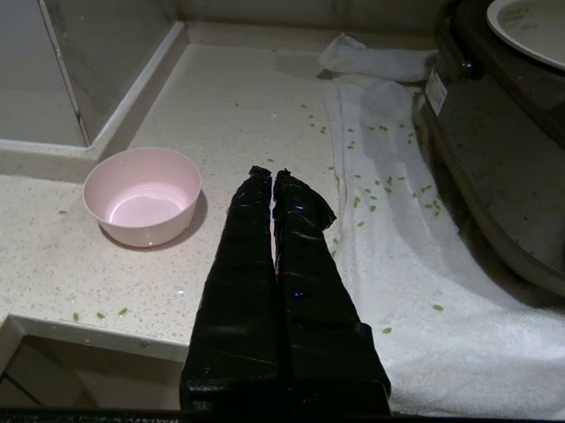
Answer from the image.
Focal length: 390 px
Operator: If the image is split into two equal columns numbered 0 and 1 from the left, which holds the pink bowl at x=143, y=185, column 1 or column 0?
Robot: Column 0.
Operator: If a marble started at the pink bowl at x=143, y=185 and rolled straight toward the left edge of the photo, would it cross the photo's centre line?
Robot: No.
